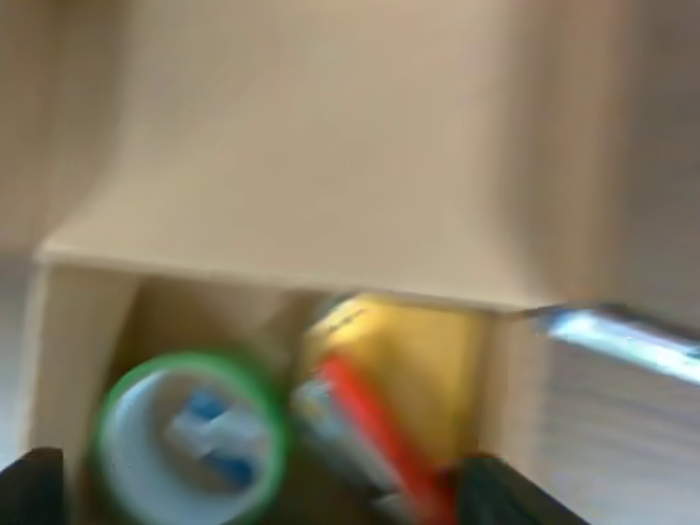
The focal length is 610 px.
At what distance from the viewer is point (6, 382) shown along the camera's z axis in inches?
13.11

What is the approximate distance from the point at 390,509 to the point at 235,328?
0.117 metres

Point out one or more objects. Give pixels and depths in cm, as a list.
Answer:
- box (308,108): 21.8 cm
- roll (192,447): 31.6 cm

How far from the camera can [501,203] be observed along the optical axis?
21.3 centimetres

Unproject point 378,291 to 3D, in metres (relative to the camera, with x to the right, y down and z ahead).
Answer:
(0.009, 0.010, 0.218)

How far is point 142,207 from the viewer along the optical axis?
22.3 cm

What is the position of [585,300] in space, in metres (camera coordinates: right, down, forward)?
(0.112, 0.018, 0.309)

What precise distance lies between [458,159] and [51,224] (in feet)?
0.513

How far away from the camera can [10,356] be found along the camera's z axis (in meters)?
0.333

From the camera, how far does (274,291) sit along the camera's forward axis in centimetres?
31.8

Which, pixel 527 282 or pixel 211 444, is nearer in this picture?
pixel 527 282

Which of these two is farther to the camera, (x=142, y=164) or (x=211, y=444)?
(x=211, y=444)

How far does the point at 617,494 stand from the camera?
30.9 centimetres

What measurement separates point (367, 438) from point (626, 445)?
0.126 m

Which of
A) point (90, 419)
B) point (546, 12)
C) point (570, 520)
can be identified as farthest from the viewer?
point (90, 419)

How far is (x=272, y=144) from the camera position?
0.720 feet

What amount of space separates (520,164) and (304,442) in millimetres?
182

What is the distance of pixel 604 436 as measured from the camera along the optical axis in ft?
1.015
